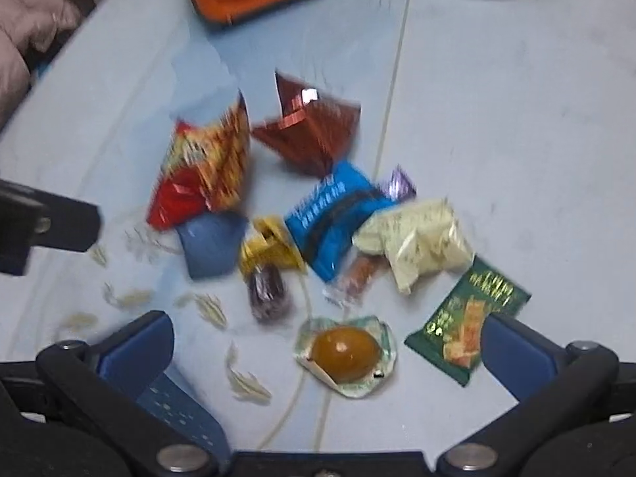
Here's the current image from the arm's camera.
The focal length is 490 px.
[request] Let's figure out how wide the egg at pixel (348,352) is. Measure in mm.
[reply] 42 mm
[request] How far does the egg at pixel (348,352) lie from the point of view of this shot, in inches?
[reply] 12.3 in
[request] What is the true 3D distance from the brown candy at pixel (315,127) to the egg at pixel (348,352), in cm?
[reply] 18.4 cm
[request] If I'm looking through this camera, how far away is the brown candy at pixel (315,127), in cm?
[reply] 40.0 cm
